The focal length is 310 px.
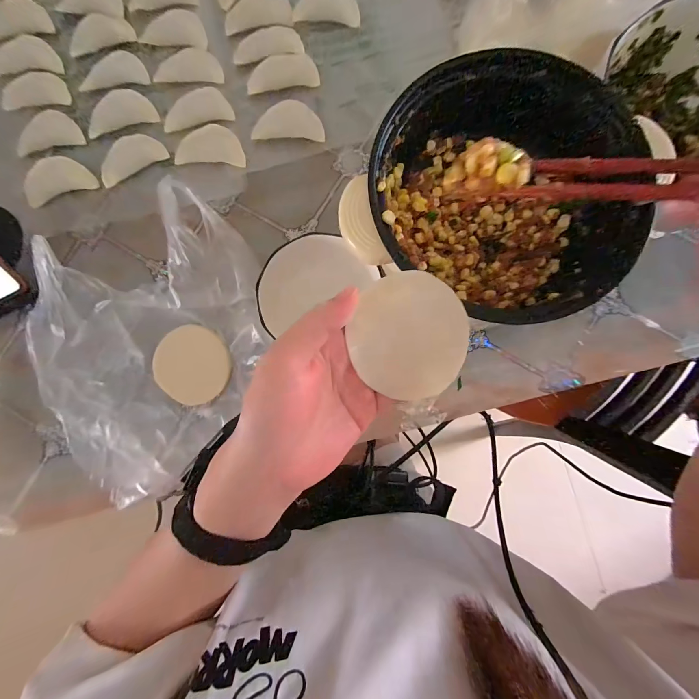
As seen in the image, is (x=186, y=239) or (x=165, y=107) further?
(x=165, y=107)

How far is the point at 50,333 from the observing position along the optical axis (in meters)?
0.303

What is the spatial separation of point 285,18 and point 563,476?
762 mm

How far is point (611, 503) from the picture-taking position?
477 millimetres

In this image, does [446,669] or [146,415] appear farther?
[146,415]

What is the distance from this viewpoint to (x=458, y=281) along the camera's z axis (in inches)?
10.51

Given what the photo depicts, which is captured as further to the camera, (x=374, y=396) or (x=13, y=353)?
(x=13, y=353)

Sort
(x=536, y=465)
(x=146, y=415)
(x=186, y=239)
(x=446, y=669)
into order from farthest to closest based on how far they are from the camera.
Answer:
1. (x=536, y=465)
2. (x=146, y=415)
3. (x=186, y=239)
4. (x=446, y=669)

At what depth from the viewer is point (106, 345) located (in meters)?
0.325

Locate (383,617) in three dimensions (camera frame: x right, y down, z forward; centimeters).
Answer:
(2.2, 17.3, 20.0)

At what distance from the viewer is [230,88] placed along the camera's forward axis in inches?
13.65

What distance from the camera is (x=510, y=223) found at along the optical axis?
11.09 inches

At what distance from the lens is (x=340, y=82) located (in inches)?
13.39

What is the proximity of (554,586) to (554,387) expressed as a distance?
0.595ft

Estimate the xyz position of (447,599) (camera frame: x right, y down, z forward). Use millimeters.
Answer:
(68, 172, 215)

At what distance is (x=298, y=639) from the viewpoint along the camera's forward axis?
183mm

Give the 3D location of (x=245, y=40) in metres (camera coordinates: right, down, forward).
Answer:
(-0.118, -0.351, 0.353)

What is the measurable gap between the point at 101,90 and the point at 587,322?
1.967 feet

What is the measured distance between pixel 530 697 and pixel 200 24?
2.118 feet

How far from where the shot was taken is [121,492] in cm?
30.2

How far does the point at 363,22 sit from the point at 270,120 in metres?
0.162

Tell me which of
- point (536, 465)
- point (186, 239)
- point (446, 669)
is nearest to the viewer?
point (446, 669)

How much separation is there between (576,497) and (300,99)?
702 millimetres
